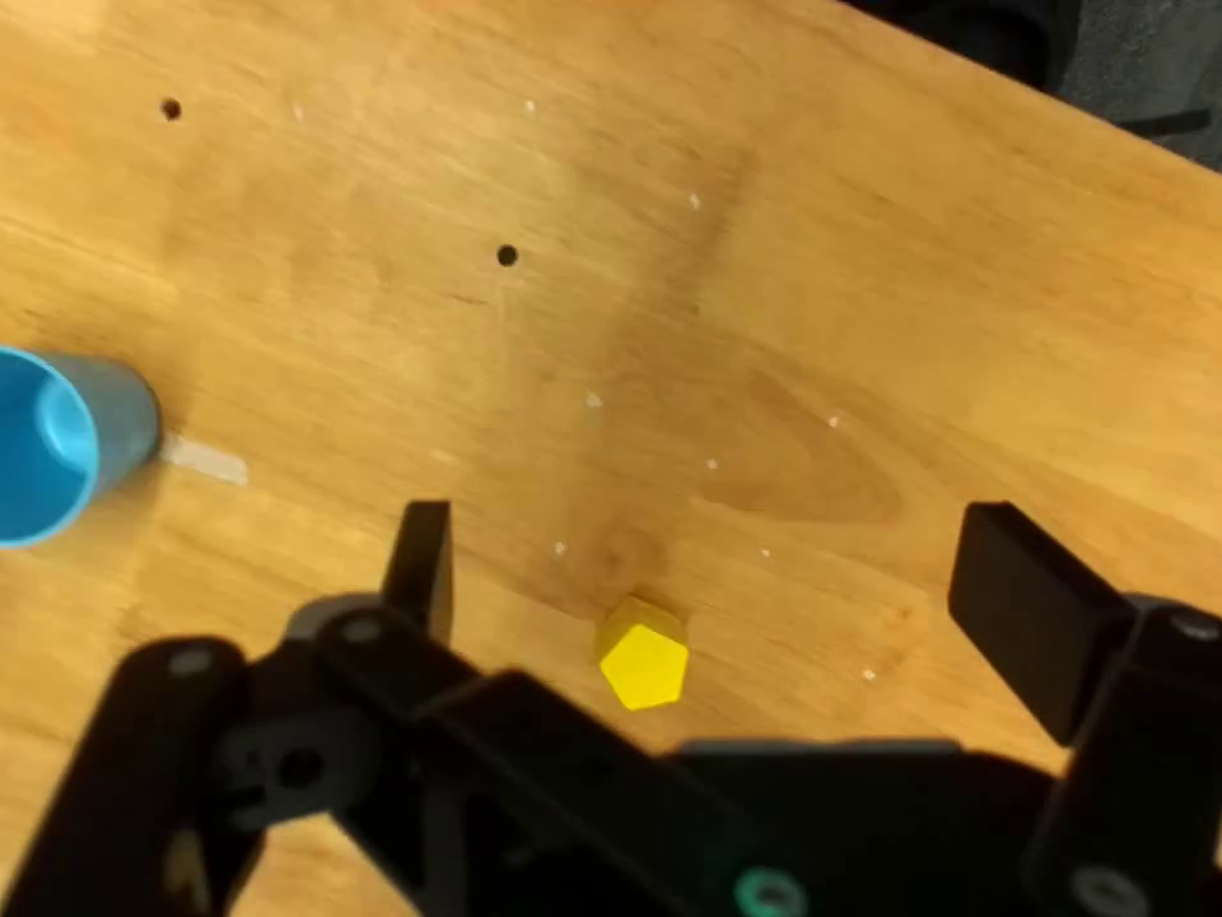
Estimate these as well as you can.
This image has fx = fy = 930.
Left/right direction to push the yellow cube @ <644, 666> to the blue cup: left.
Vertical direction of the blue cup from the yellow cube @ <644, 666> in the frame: up
